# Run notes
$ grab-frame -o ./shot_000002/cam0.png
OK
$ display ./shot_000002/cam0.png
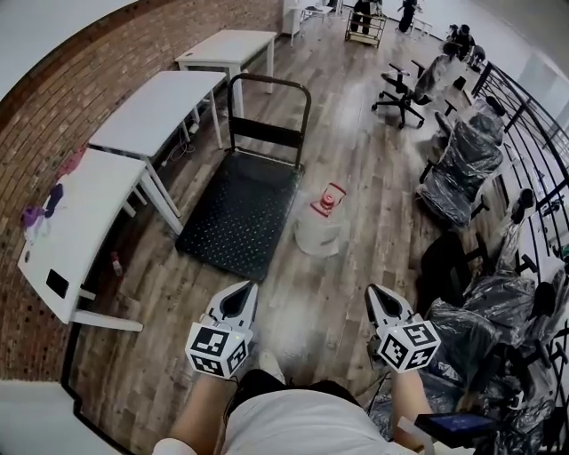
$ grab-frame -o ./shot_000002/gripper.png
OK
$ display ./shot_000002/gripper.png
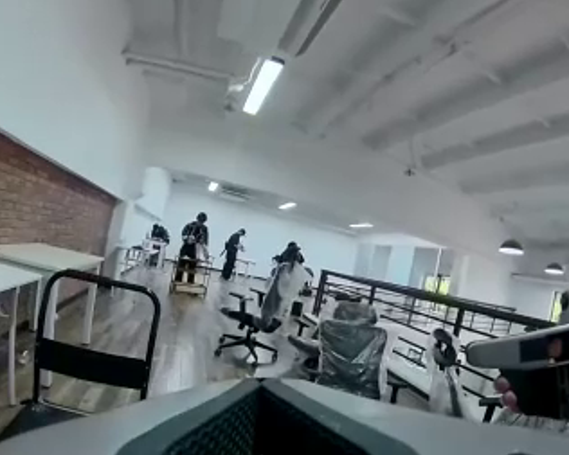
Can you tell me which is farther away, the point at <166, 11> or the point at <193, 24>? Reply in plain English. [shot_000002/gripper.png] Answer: The point at <193, 24>.
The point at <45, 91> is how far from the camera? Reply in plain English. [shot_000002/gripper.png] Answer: Roughly 1.24 metres from the viewpoint.
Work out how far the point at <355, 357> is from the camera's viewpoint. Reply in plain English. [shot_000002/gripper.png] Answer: Somewhere near 1.85 metres.
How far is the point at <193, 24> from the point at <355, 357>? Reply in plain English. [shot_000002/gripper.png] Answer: About 3.56 metres.
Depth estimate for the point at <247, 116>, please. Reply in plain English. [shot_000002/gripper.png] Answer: 4.47 metres.
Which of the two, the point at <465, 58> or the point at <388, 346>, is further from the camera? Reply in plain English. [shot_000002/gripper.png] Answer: The point at <465, 58> is deeper.
